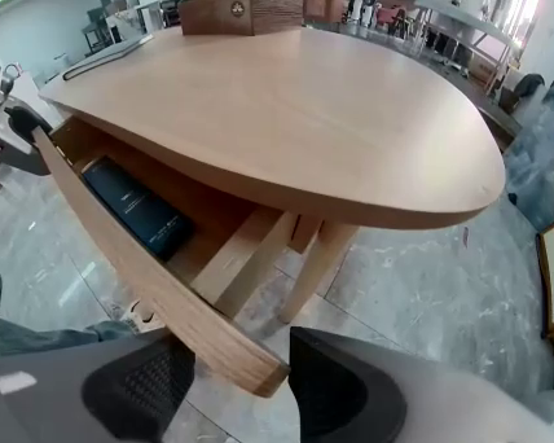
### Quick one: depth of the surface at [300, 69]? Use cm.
14.9 cm.

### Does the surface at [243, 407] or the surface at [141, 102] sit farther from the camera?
The surface at [243, 407].

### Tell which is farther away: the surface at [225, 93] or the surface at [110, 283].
The surface at [110, 283].

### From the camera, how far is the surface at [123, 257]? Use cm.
7.6 cm.

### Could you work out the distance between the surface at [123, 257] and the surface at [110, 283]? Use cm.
55.3 cm.

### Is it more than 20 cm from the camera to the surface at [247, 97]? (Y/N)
N.

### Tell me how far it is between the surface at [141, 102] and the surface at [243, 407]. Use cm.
54.6 cm.

